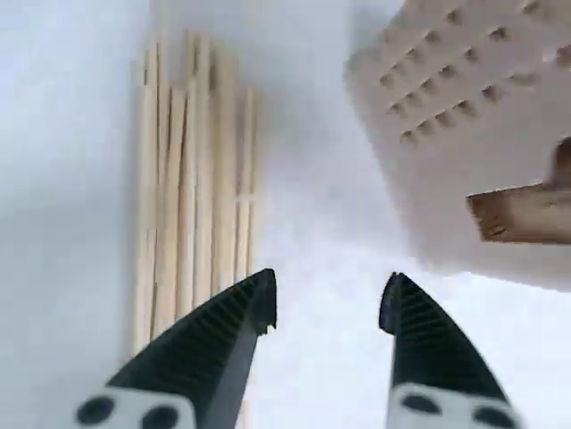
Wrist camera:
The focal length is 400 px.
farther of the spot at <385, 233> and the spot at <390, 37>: The spot at <385, 233>
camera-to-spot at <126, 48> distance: 20.6 centimeters
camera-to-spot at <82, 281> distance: 19.6 centimeters
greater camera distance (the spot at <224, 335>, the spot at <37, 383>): The spot at <37, 383>
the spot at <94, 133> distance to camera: 20.0 centimeters
